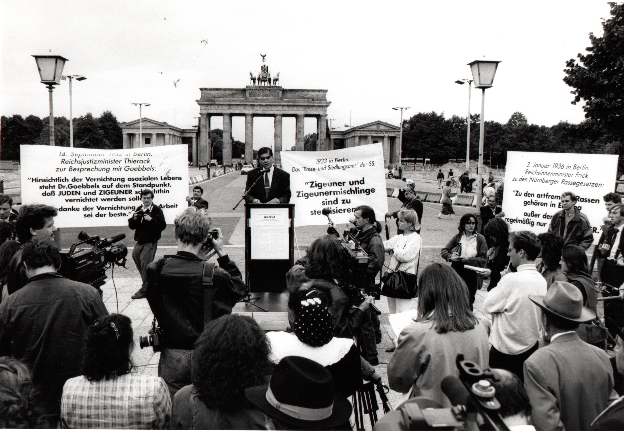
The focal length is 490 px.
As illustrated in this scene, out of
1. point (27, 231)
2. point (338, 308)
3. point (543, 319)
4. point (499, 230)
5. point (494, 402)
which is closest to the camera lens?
point (494, 402)

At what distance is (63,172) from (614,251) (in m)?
8.26

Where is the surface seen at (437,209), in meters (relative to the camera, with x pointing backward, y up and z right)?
(-27.83, 0.32, 7.18)

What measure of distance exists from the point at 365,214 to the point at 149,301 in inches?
132

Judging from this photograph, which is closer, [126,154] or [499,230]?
[499,230]

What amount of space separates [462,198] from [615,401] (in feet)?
97.7

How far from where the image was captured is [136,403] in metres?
2.54

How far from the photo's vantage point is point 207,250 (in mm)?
4270

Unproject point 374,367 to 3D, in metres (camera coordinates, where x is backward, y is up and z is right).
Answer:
(-5.68, -1.77, 0.72)

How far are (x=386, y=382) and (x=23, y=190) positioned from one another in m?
5.92

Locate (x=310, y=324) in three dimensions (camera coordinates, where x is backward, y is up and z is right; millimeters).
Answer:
(-2848, -634, -8)

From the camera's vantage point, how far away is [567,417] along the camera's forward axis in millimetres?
2787

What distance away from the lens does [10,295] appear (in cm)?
345

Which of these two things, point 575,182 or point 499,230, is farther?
point 575,182

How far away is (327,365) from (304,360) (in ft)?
2.13

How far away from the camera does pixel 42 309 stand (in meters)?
3.28

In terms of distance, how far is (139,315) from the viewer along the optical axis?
770cm

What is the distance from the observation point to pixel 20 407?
221 cm

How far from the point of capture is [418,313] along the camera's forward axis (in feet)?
10.4

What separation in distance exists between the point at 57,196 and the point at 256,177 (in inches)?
122

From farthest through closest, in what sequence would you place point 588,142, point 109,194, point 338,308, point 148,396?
point 588,142 > point 109,194 > point 338,308 > point 148,396

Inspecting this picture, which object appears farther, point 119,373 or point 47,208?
point 47,208

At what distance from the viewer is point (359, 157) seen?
7621 mm
